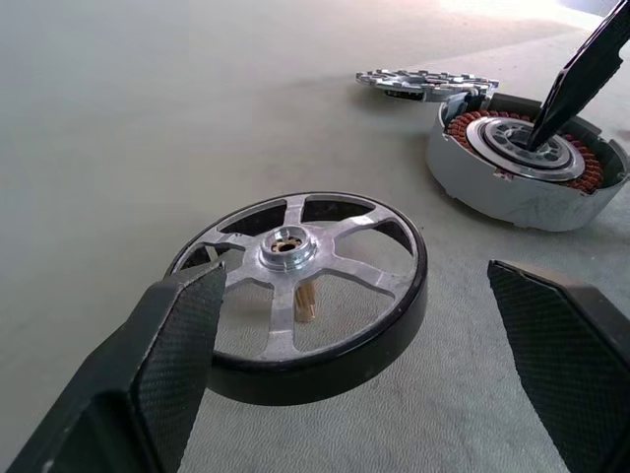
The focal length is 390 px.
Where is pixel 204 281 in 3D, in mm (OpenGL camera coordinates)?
(-24, -9, -85)

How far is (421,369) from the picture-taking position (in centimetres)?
12.8

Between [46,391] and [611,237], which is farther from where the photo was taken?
[611,237]

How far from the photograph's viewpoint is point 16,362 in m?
0.114

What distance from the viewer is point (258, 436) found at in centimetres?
10.8

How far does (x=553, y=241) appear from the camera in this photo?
18.3cm

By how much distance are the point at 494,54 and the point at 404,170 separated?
0.223 meters

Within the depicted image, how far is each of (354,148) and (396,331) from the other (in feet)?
0.503

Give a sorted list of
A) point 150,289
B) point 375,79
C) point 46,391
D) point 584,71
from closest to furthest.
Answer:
point 150,289 → point 46,391 → point 584,71 → point 375,79

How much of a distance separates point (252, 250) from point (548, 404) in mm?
82

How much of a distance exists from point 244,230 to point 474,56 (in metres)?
0.309

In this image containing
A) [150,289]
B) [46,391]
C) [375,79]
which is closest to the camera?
[150,289]

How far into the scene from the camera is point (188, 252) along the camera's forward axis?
0.411 feet

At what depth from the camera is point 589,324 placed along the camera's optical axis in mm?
64

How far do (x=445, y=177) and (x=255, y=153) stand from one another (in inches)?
3.91

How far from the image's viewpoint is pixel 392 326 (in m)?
0.089

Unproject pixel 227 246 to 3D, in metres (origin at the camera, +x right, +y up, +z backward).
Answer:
(-0.028, -0.003, -0.124)

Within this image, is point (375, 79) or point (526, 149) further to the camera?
point (375, 79)

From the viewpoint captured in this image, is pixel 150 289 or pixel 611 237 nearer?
pixel 150 289

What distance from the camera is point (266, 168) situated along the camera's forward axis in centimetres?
20.0

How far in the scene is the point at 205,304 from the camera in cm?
8.5

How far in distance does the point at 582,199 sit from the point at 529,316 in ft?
0.345

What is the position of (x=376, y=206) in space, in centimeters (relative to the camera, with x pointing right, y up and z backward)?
(2.0, 1.0, -12.6)
